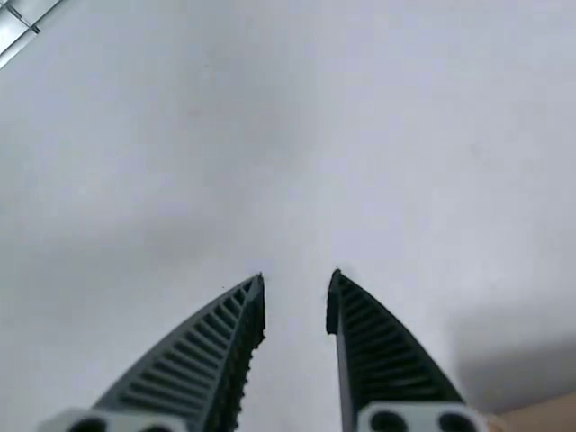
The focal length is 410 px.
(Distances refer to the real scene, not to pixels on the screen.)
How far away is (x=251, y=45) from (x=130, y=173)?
0.10m

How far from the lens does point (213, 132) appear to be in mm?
232

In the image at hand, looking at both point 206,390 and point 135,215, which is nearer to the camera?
point 206,390

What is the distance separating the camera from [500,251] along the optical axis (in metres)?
0.21

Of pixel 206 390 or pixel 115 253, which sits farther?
pixel 115 253

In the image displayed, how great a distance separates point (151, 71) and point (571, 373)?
276 mm

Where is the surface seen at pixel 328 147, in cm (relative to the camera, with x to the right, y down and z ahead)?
(2.2, -3.9, 22.5)

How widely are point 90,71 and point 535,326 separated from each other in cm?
28.3

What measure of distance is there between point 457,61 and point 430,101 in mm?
27

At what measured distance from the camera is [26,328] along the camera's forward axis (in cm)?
22.7

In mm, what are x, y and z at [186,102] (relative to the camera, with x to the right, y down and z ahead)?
(-58, -67, 236)

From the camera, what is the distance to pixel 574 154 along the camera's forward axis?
0.21m

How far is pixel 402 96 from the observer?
0.740 feet

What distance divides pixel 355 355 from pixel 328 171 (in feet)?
0.46

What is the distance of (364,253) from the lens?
217 mm

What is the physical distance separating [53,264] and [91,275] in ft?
0.08

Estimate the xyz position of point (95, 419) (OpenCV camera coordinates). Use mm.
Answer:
(-35, 37, 74)

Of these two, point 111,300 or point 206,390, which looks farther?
point 111,300

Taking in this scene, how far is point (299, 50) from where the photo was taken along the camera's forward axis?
0.766 feet

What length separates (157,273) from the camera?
225mm

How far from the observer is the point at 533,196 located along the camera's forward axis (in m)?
0.21
